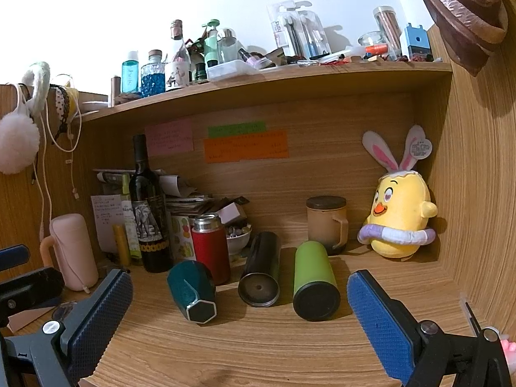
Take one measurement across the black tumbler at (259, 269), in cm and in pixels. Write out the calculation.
True size ≈ 5.6 cm
Edges: (244, 269), (279, 269)
Size in the image = 279 - 244 = 35 px
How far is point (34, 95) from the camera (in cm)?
35.2
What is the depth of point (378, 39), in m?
0.364
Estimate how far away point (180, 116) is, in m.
0.623
